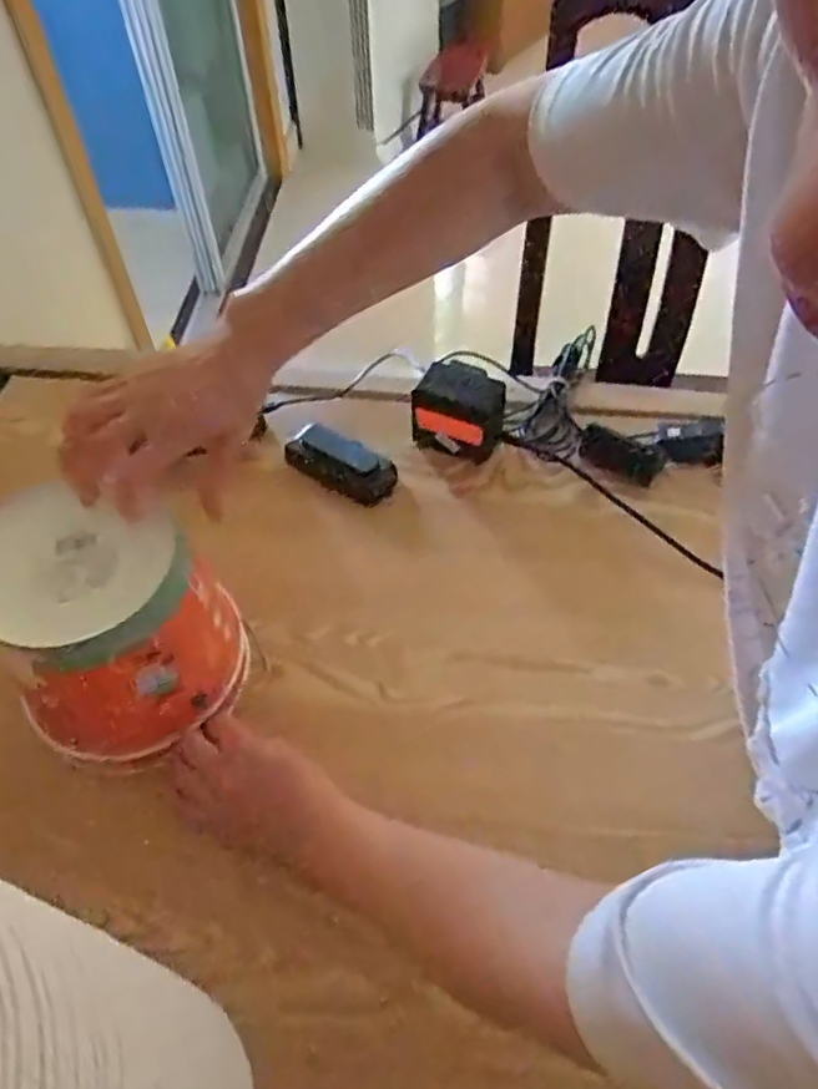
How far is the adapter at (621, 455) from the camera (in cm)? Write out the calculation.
Edges: (579, 434), (663, 469)
True size ≈ 8.6 cm
Size in pixels = √((663 − 579)² + (469 − 434)²) = 91 px
Focal length ≈ 760 px
Distance from the camera = focal length × true size / size in pixels = 760 × 8.6 / 91 = 71.8 cm
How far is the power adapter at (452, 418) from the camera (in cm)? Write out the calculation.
Edges: (458, 360), (458, 458)
True size ≈ 9.3 cm
Size in pixels = 458 − 360 = 98 px
Distance from the camera = focal length × true size / size in pixels = 760 × 9.3 / 98 = 72.1 cm
